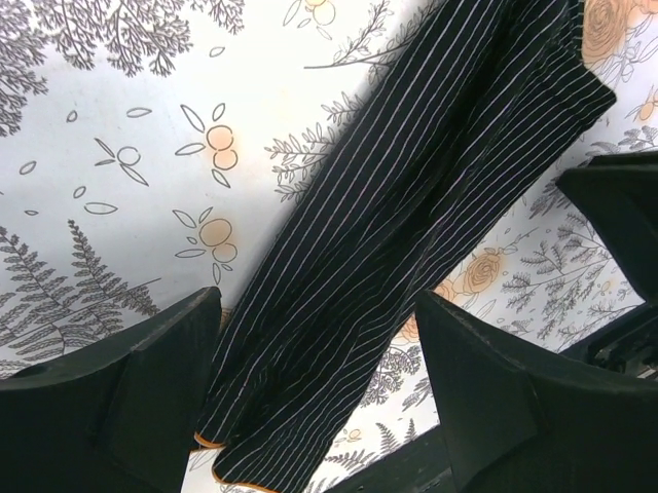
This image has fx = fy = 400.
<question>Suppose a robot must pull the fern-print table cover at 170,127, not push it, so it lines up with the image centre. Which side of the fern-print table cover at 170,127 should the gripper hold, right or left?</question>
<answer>right</answer>
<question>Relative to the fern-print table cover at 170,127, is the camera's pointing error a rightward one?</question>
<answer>yes</answer>
